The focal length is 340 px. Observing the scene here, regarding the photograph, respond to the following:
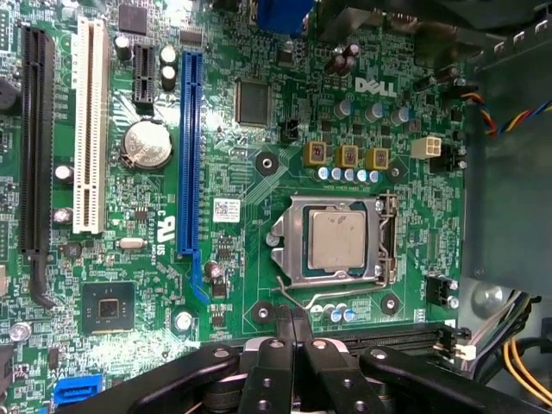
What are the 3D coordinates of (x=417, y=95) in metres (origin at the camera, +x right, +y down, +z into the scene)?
(0.083, -0.069, 0.198)

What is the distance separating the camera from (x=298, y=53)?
0.580 ft

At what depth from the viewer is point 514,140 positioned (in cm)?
18.8

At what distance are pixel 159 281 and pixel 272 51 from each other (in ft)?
0.415

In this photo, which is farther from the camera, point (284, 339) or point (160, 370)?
point (284, 339)

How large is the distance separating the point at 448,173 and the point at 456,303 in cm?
7.9

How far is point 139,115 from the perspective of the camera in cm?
15.4

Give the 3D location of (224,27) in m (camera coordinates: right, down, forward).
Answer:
(-0.024, -0.091, 0.166)

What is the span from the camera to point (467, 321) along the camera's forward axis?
0.226 m

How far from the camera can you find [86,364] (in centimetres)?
15.1

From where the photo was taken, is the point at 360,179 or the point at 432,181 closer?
the point at 360,179

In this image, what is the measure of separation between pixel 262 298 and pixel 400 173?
0.344 feet

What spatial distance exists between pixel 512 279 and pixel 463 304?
0.045 metres

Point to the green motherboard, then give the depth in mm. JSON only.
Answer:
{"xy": [233, 293], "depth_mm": 170}

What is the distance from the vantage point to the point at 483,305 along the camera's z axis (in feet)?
0.758

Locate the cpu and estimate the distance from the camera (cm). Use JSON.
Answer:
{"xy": [338, 239], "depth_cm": 17.8}

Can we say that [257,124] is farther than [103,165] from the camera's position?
Yes

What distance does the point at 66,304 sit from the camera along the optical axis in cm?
14.8

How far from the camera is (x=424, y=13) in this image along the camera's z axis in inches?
5.44
